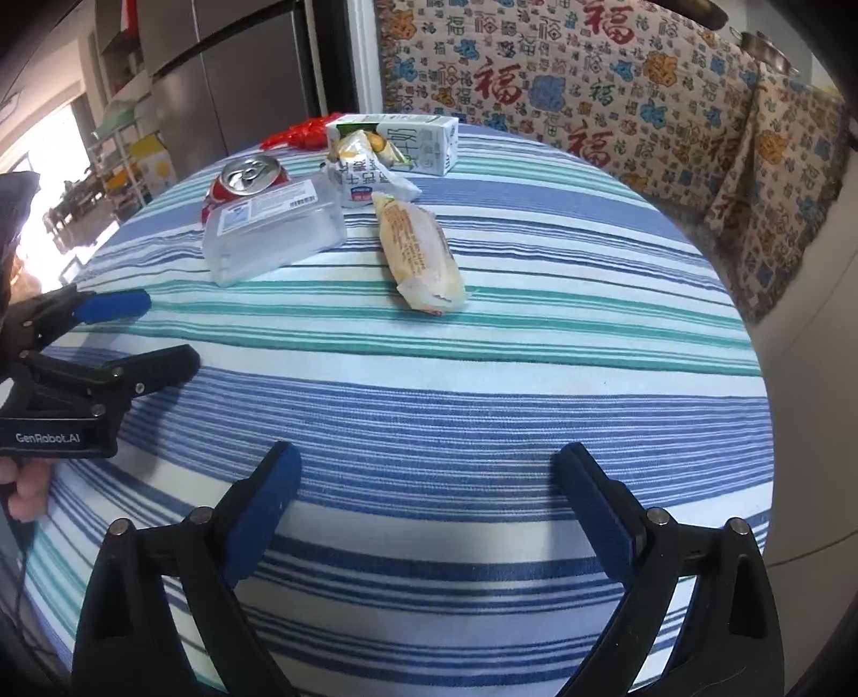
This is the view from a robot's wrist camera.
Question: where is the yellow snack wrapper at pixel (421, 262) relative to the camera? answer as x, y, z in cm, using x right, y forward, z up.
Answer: (-0.2, 13.9, 4.0)

